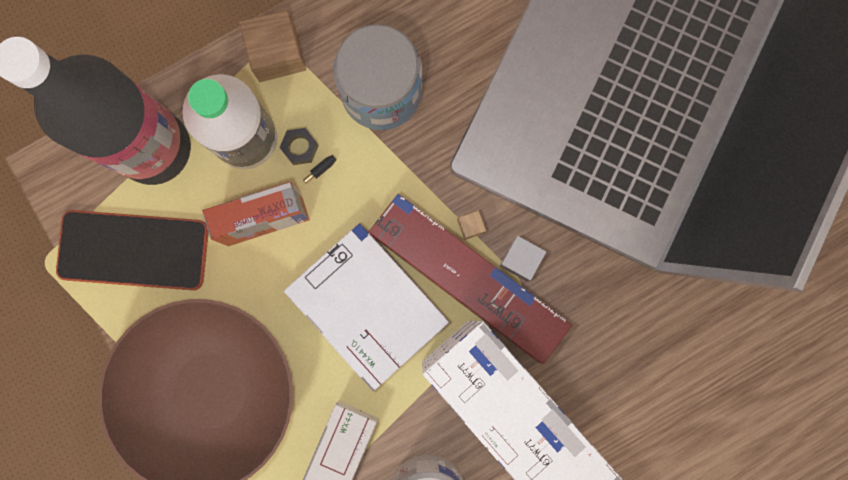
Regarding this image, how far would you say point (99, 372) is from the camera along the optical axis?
5.126 feet

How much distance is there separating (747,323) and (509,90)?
326mm

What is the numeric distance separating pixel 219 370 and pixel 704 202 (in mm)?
489

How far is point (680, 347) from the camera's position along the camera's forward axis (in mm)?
874

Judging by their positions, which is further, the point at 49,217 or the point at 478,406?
the point at 49,217

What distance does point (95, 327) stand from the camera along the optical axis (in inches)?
61.78

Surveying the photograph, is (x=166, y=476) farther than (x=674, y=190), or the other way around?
(x=674, y=190)

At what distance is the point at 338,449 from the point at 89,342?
896mm

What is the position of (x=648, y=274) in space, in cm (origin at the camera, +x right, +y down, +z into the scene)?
(22.1, 3.4, 88.1)

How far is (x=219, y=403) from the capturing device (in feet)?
2.833

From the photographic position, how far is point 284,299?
0.877 meters

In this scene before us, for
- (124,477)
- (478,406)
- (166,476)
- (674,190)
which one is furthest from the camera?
(124,477)

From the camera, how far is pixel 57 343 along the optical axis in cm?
156.6

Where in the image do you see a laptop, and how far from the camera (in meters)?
(674,131), 0.881 meters

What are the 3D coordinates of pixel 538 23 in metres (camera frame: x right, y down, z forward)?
(0.114, -0.215, 0.891)

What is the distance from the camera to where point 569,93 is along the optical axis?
2.901ft

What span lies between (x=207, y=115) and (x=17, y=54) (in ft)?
0.555

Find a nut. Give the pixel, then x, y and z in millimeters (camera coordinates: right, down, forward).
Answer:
(294, 136), at (-127, -101, 878)

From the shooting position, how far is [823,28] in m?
0.796
